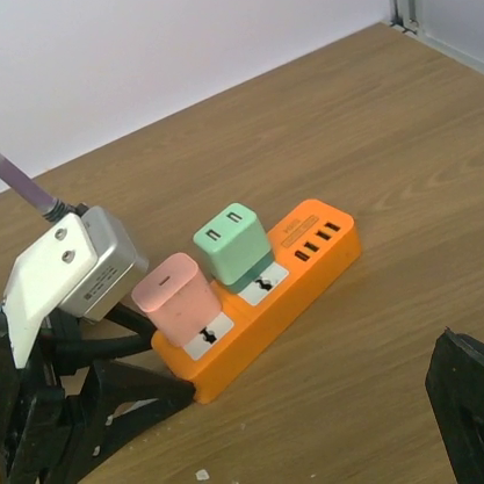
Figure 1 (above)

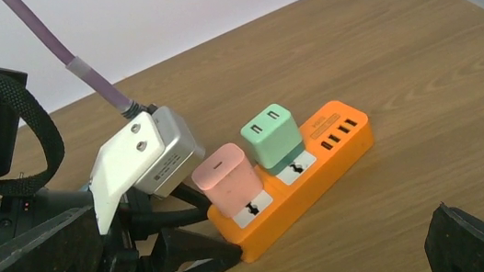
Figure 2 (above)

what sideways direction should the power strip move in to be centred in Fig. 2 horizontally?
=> left
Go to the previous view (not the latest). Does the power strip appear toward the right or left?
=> right
